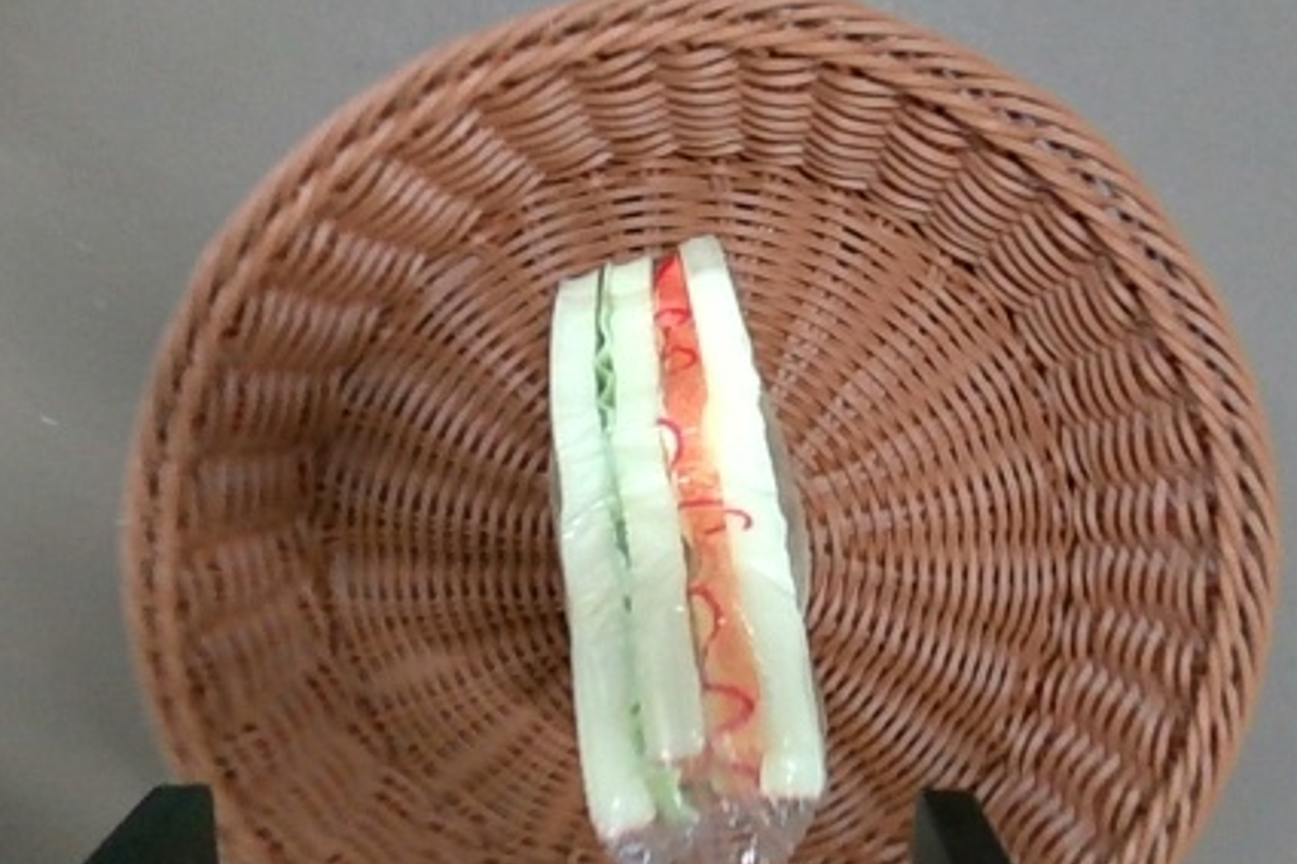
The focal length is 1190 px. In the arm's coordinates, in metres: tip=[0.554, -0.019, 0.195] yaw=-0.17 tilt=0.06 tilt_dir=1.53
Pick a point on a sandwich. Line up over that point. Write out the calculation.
Sandwich: pixel (685, 566)
Spot straight below the gripper: (603, 640)
Offset right in the image ≈ 0.017 m
Offset up in the image ≈ 0.014 m
Image right, in the arm's axes = (cos(yaw), sin(yaw)) = (cos(-0.17), sin(-0.17)) = (0.986, -0.169)
Image up, in the arm's axes = (-sin(yaw), cos(yaw)) = (0.169, 0.986)
Move = offset right × image right + offset up × image up = 0.017 × (0.986, -0.169) + 0.014 × (0.169, 0.986) = (0.019, 0.011) m
New position = tip + move = (0.554, -0.019) + (0.019, 0.011) = (0.573, -0.008) m
Length of the move = √(0.019² + 0.011²) = 0.022 m
Lined up to begin with (within 0.02 m)? 0.022 ≥ 0.02, so no
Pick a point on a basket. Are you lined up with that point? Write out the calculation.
Basket: pixel (1020, 383)
Spot straight below the gripper: (603, 640)
Offset right in the image ≈ 0.113 m
Offset up in the image ≈ 0.045 m
Image right, in the arm's axes = (cos(yaw), sin(yaw)) = (cos(-0.17), sin(-0.17)) = (0.986, -0.169)
Image up, in the arm's axes = (-sin(yaw), cos(yaw)) = (0.169, 0.986)
Move = offset right × image right + offset up × image up = 0.113 × (0.986, -0.169) + 0.045 × (0.169, 0.986) = (0.119, 0.025) m
New position = tip + move = (0.554, -0.019) + (0.119, 0.025) = (0.673, 0.006) m
Length of the move = √(0.119² + 0.025²) = 0.122 m
Lined up (within 0.02 m)? 0.122 ≥ 0.02, so no
